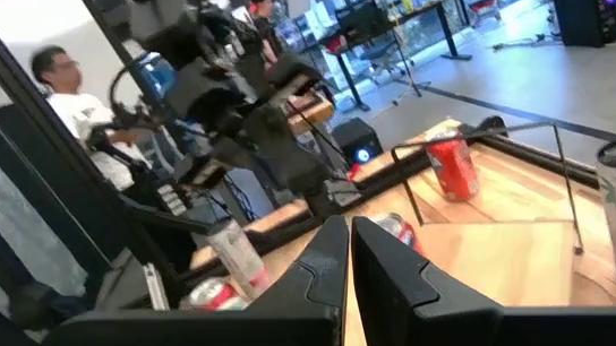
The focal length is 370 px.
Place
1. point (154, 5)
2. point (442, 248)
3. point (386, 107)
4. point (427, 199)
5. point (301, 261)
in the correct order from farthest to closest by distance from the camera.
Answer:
point (386, 107), point (427, 199), point (442, 248), point (154, 5), point (301, 261)

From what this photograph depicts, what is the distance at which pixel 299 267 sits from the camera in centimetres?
7.4

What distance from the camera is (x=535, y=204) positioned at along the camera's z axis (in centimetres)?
48.4

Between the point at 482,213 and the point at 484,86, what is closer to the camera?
the point at 482,213

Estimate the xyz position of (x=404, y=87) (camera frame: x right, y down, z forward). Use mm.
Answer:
(910, -802, 3456)

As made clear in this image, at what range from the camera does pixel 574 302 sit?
1.173ft

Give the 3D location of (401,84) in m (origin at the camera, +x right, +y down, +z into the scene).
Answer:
(0.914, -0.867, 3.595)

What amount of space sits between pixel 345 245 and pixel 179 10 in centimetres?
29.5

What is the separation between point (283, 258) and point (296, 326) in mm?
611

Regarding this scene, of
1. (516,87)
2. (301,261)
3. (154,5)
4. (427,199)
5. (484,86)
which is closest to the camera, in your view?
(301,261)

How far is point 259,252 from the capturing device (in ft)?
2.185

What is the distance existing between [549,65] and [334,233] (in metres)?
3.217

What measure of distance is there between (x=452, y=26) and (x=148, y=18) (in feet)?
13.041

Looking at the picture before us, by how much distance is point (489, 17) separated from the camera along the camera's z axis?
378.7 centimetres

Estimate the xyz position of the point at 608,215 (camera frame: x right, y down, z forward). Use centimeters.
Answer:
(29.0, 4.1, 34.5)

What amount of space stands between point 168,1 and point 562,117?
234.6cm

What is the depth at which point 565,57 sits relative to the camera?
2.646m

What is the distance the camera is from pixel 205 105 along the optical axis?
34.2cm

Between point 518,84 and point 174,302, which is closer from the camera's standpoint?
point 174,302

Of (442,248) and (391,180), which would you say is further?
(391,180)

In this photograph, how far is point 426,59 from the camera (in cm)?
369.8

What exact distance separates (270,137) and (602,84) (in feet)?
8.555

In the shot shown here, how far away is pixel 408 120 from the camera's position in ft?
9.376
